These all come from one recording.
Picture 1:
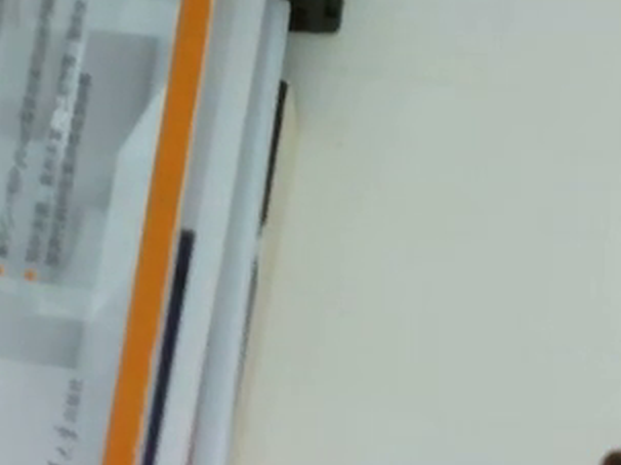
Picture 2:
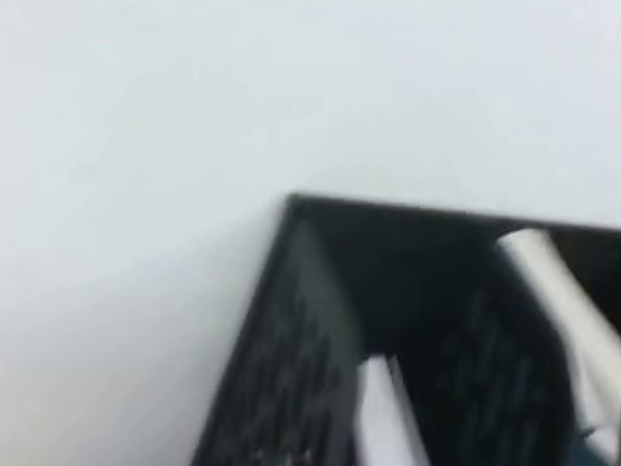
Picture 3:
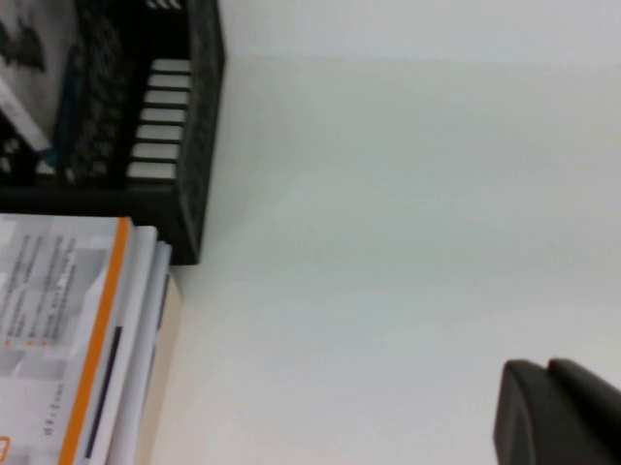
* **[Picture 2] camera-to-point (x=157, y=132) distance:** 16.5 in
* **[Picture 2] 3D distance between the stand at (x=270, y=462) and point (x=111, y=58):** 6.3 in
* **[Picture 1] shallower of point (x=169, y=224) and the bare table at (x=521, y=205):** point (x=169, y=224)
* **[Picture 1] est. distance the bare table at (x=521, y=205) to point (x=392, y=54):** 2.6 in
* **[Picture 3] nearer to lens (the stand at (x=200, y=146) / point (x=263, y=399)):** point (x=263, y=399)
